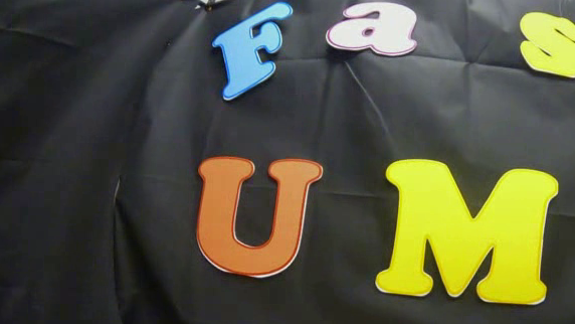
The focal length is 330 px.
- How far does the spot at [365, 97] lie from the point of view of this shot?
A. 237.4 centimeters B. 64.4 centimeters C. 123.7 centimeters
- B
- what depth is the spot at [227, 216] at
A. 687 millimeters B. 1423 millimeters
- A
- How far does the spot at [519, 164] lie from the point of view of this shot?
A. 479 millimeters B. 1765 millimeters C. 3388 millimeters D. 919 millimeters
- A
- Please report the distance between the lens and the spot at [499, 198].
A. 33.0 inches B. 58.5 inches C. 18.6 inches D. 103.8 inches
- C
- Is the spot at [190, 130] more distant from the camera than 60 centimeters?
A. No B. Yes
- B
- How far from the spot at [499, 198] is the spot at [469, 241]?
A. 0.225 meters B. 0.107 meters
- B
